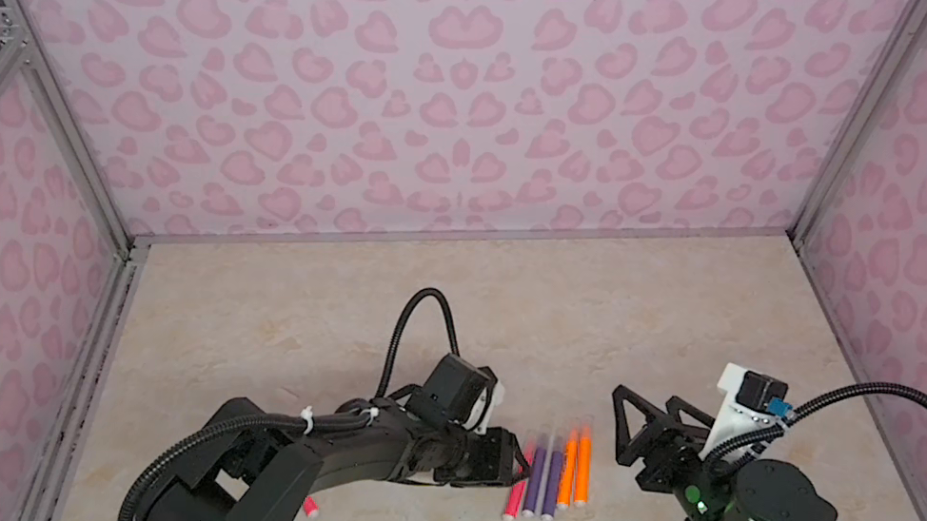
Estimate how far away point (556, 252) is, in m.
1.210
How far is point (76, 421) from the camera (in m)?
1.033
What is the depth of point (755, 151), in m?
1.140
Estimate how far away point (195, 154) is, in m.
1.130
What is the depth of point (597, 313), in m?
1.135
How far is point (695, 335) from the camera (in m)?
1.100
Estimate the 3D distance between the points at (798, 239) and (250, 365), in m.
0.957
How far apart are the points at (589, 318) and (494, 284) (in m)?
0.162
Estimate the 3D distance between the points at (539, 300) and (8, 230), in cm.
78.0
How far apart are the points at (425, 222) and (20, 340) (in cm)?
64.9
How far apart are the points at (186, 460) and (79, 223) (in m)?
0.764
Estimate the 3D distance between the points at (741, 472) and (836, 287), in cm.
79.1
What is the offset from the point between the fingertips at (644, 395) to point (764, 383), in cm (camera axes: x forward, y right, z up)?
-12.5, 6.5, 2.7
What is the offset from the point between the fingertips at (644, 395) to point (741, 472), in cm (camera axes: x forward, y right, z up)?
-18.3, 1.9, -3.6
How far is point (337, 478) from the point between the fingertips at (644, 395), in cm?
33.0
